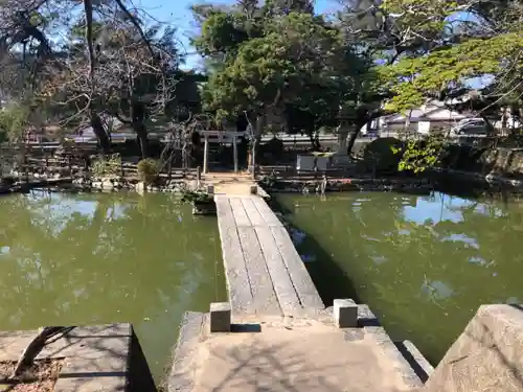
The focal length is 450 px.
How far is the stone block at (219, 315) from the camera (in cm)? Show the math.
Edges: (220, 302), (220, 332)
True size: about 27.8 cm
Size in pixels = 332 - 302 = 30 px
Distance = focal length * true size / size in pixels = 450 * 27.8 / 30 = 417.0 cm
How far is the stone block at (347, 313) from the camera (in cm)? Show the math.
Edges: (345, 298), (345, 328)
True size: about 28.0 cm
Size in pixels = 328 - 298 = 30 px
Distance = focal length * true size / size in pixels = 450 * 28.0 / 30 = 420.0 cm
